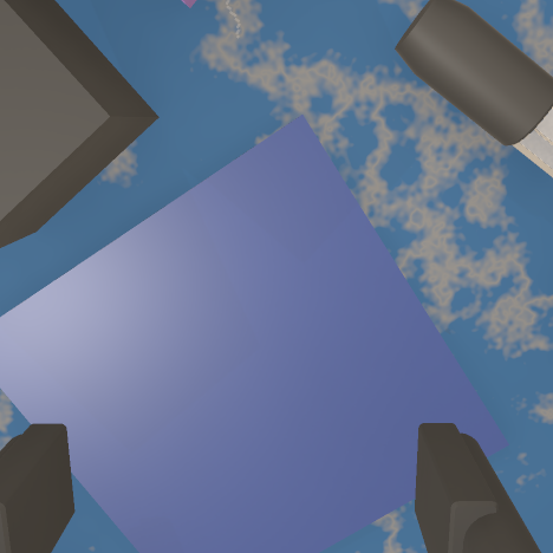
Operator: Which one is closer up, the point at (233, 196) or the cube located at (33, 105)?
Options: the cube located at (33, 105) | the point at (233, 196)
Robot: the cube located at (33, 105)
Operator: which one is more distant the plug located at (502, 90) or the tile located at (239, 372)
Options: the tile | the plug
Robot: the tile
Operator: Find the distance between the point at (542, 182) and the camera.
Options: 5.8 cm | 27.7 cm | 12.7 cm
Robot: 12.7 cm
Operator: which one is more distant the point at (396, 547) or the point at (219, 160)
Options: the point at (396, 547) | the point at (219, 160)
Robot: the point at (396, 547)
Operator: Need depth of the point at (440, 249) from the camera.
Options: 6.2 cm | 13.1 cm | 27.4 cm | 57.4 cm
Robot: 13.1 cm
Operator: Distance of the point at (153, 326) from camera < 7 cm?
Options: No | Yes
Robot: No
Operator: If I'm looking through this camera, how far away is the point at (209, 372)?
Options: 6.5 cm | 13.6 cm
Robot: 13.6 cm
